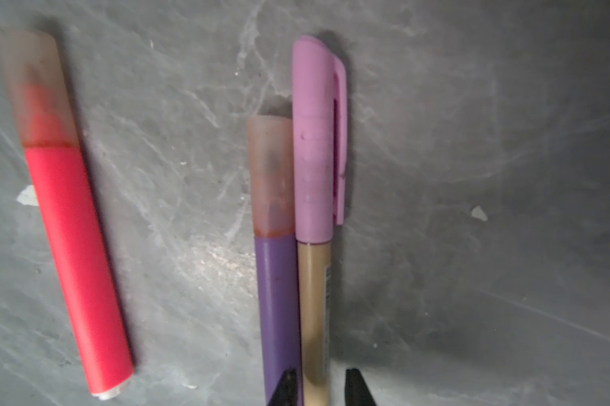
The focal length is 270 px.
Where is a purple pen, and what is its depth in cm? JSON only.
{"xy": [277, 309], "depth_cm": 9.6}
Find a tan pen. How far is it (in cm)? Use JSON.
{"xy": [314, 330], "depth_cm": 9.9}
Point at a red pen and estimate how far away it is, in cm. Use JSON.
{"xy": [72, 247], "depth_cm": 10.1}
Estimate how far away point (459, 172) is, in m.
0.091
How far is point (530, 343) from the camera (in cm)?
10.2
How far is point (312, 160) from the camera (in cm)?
8.4
